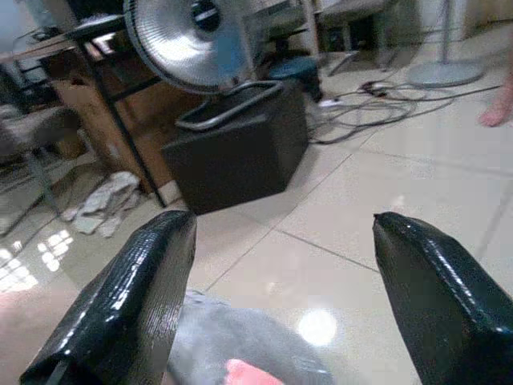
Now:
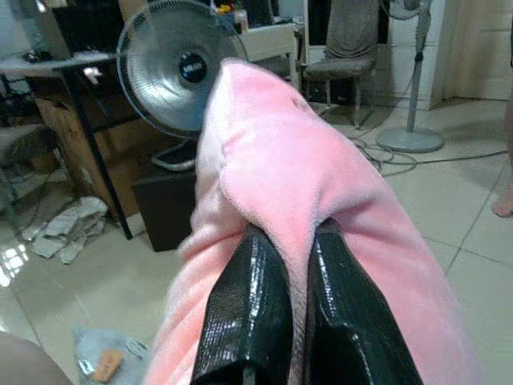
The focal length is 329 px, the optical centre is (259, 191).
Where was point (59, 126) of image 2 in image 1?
[79, 104]
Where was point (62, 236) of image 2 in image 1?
[100, 211]
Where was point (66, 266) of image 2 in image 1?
[107, 239]
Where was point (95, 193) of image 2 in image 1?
[124, 167]
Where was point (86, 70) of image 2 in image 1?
[97, 39]
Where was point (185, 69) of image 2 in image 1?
[199, 18]
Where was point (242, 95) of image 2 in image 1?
out of view
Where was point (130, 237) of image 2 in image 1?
[165, 205]
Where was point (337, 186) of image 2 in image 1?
out of view
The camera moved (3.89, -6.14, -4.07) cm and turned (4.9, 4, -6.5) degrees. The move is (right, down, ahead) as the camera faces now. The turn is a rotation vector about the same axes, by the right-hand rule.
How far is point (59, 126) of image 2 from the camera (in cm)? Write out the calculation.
Same point in image 1: (79, 104)
Lens distortion: small
Without the rotation = (79, 104) rotated by (-4.9, -4, 6.5) degrees = (62, 109)
Parallax in y = 109 − 126 = -17 px
Pixels from centre = 109 − 191 = -82 px
Depth = (focal length × move down − pixels from centre × move ahead) / parallax = (329 × (-6.14) − (-82) × (-4.07)) / (-17) = (-2020.06 − 333.74) / (-17) = -2353.8 / (-17) = 138.5 cm
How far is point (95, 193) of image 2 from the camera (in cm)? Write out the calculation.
Same point in image 1: (124, 167)
Lens distortion: small
Without the rotation = (124, 167) rotated by (-4.9, -4, 6.5) degrees = (99, 178)
Parallax in y = 178 − 193 = -15 px
Pixels from centre = 178 − 191 = -13 px
Depth = (focal length × move down − pixels from centre × move ahead) / parallax = (329 × (-6.14) − (-13) × (-4.07)) / (-15) = (-2020.06 − 52.91) / (-15) = -2072.97 / (-15) = 138.2 cm
